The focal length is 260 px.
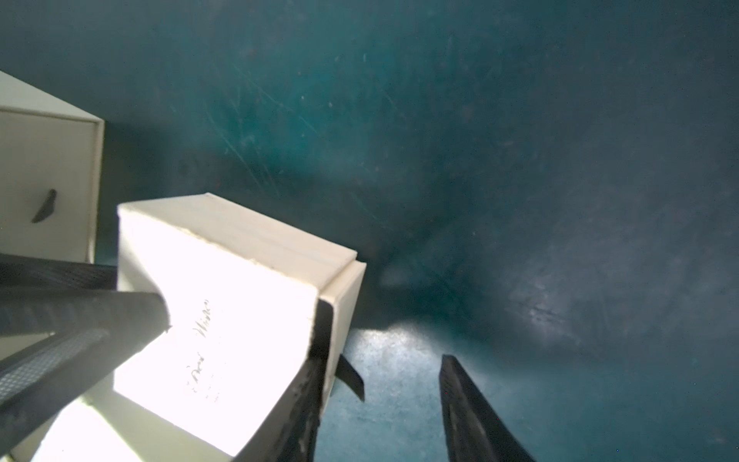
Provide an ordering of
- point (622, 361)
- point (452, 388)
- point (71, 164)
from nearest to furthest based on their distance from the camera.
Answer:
point (452, 388)
point (622, 361)
point (71, 164)

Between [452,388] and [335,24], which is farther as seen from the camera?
[335,24]

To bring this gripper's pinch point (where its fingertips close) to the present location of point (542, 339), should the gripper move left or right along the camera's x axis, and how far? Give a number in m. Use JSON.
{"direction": "right", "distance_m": 0.068}

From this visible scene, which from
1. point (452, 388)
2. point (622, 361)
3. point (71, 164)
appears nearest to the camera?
point (452, 388)

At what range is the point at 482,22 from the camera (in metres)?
0.089

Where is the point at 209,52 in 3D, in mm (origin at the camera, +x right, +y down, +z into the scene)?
(-70, -71, 112)

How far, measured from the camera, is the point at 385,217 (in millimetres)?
108

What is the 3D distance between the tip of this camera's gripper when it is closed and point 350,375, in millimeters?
33

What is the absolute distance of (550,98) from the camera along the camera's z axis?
89 mm

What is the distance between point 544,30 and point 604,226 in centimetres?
6.6

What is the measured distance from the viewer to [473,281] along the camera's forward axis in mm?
105

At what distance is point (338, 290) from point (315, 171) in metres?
0.050

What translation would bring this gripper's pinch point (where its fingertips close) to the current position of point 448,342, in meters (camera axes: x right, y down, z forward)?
(0.033, -0.005, 0.016)

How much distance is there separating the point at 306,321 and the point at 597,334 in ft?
0.356

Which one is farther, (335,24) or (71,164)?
(71,164)

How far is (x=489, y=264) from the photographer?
0.337 feet

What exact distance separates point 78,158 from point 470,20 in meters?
0.184

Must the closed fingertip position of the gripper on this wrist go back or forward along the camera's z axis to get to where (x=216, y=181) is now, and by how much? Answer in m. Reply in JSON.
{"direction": "forward", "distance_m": 0.027}

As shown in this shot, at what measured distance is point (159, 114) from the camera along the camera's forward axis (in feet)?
0.403

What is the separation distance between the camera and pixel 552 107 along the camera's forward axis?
8.9 cm

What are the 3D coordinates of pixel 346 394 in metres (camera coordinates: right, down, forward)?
(-0.012, 0.076, 0.127)

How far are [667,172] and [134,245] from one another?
182 mm

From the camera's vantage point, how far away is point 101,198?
139 mm

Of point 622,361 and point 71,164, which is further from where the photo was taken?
point 71,164

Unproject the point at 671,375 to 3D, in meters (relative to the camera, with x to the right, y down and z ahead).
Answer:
(0.111, 0.051, 0.096)

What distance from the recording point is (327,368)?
0.094 m

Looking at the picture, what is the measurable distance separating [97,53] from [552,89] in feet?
0.659
